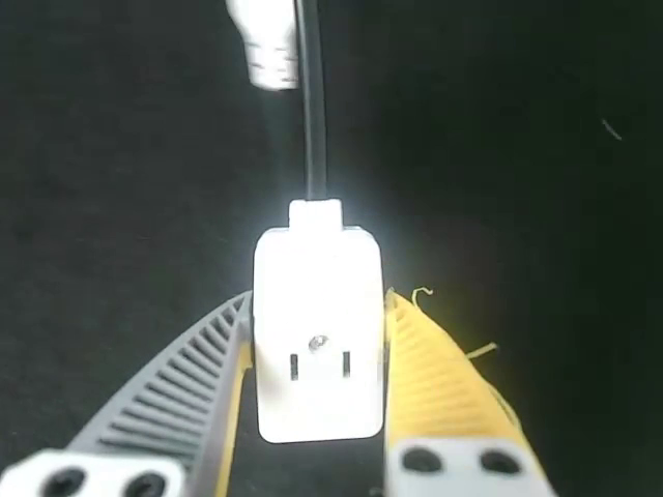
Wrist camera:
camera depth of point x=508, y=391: 0.205 m
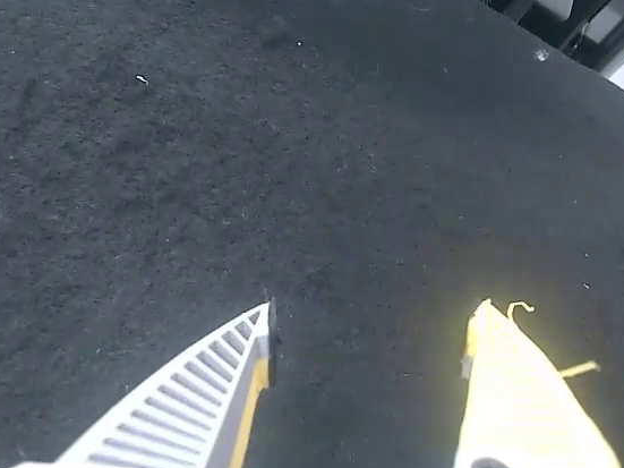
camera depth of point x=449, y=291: 0.236 m
